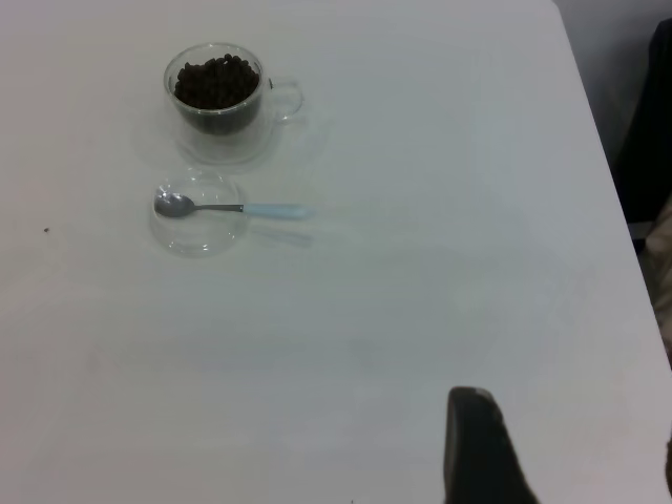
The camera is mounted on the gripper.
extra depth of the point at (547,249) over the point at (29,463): 0.101 m
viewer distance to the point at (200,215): 0.567 m
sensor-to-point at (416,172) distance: 0.597 m
